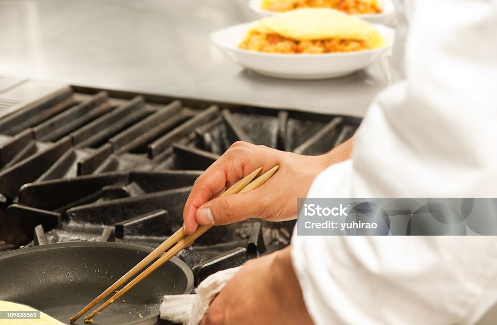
Between the two, the food on plate at <311, 34> and the white plate at <298, 60>, which is the larger?
The white plate
